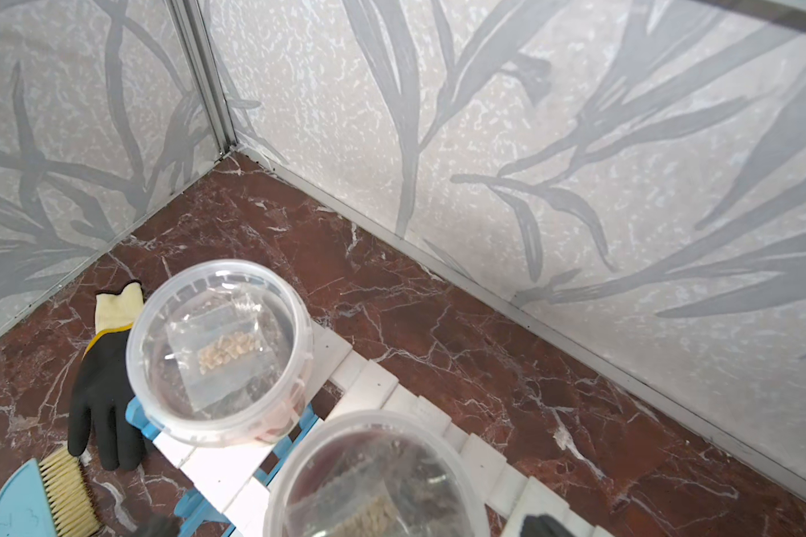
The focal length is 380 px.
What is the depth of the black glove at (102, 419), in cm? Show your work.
Actual size ~ 15.4 cm
Endpoints: (92, 343), (109, 470)
Size in pixels = sqrt((109 - 92)**2 + (470 - 343)**2) = 128 px
Distance = focal length * actual size / size in pixels = 380 * 15.4 / 128 = 45.7 cm
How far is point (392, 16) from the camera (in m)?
0.403
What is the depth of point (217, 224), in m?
0.625
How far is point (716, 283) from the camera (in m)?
0.378
